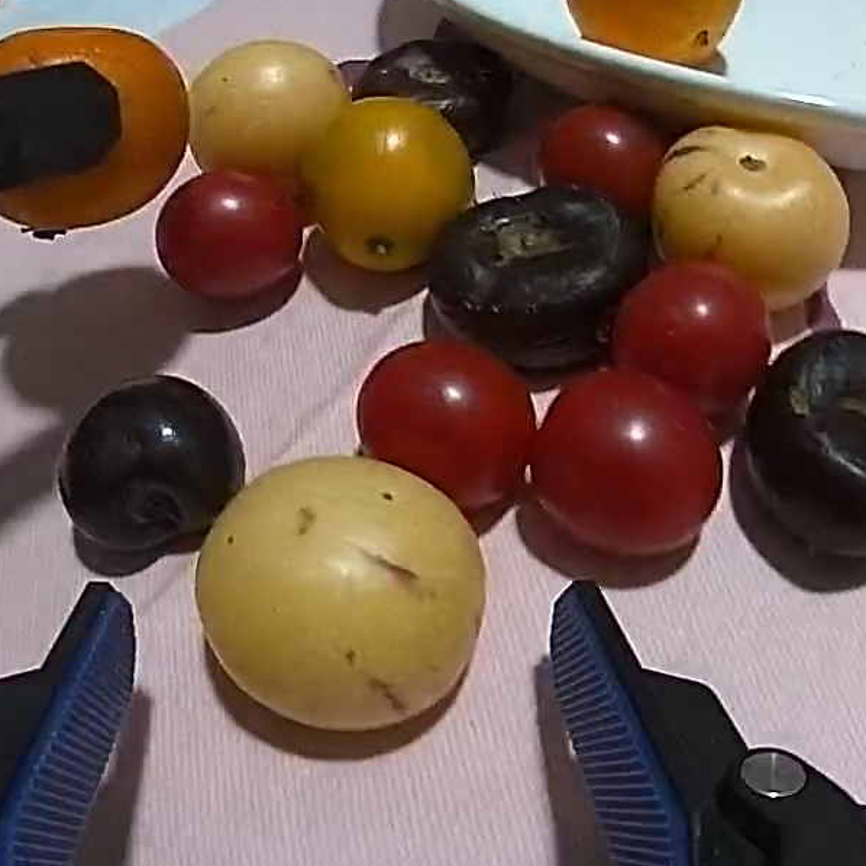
Query: Does dragging the dark plum located at (x=149, y=464) leftward take it away from the middle of the image?
Result: yes
Query: Laying a cloth over one half of the frame, left or right, which half leaves the dark plum located at (x=149, y=464) uncovered?
Result: right
